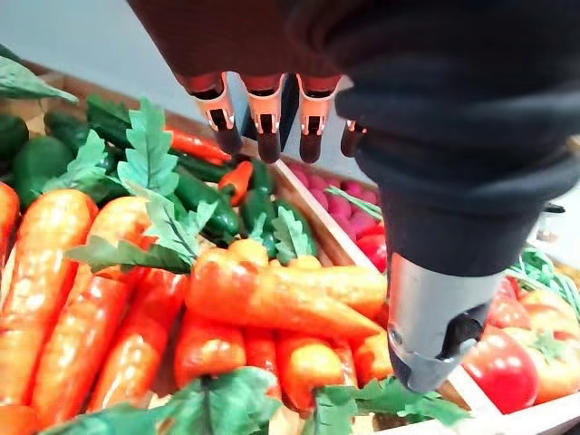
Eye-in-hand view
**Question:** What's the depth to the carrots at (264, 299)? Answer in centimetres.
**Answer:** 20.2

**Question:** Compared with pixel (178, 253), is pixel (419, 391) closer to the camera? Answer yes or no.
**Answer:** yes

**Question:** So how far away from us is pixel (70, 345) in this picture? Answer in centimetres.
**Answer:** 17.1

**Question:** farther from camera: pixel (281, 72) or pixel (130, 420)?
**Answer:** pixel (130, 420)

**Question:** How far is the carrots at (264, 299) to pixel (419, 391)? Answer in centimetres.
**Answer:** 13.0

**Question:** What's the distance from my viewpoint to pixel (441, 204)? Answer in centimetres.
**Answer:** 5.6

